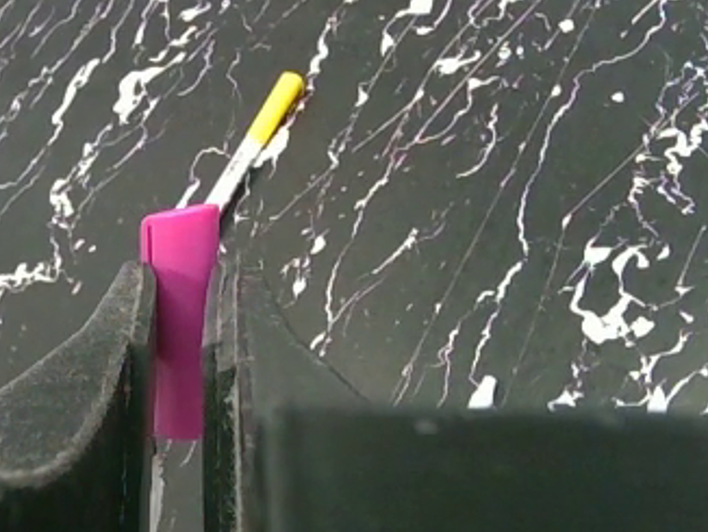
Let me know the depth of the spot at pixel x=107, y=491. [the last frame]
6.5 centimeters
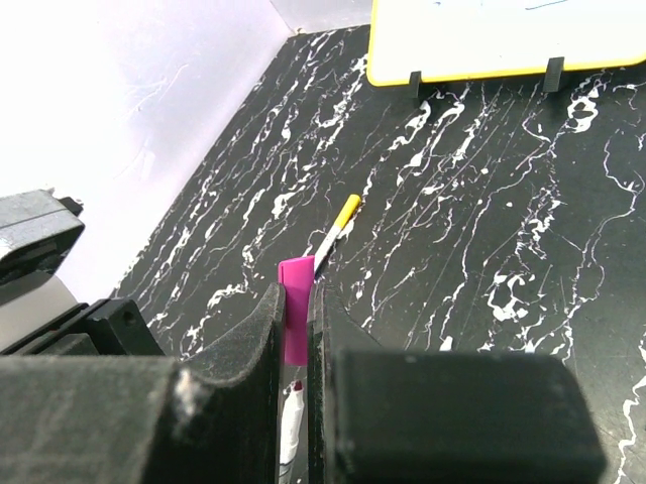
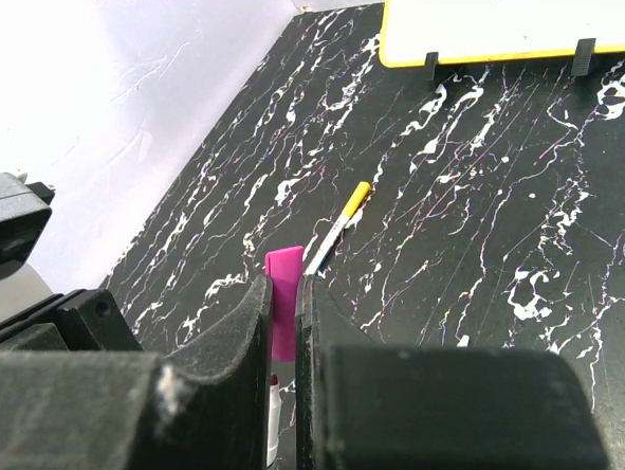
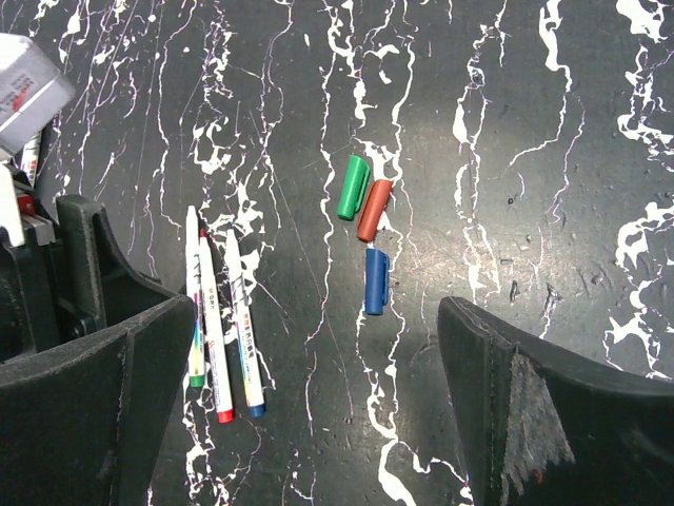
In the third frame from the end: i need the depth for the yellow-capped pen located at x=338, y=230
44.3 centimeters
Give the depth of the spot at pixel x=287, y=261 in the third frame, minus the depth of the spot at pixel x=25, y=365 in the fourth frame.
5.8 centimeters
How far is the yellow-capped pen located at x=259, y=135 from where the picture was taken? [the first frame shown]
44.1 centimeters
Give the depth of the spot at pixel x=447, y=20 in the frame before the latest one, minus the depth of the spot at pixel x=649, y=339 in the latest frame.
21.0 centimeters
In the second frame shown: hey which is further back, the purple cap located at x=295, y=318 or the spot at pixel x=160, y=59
the spot at pixel x=160, y=59
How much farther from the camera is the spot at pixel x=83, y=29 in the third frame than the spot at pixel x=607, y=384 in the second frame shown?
32.2 centimeters
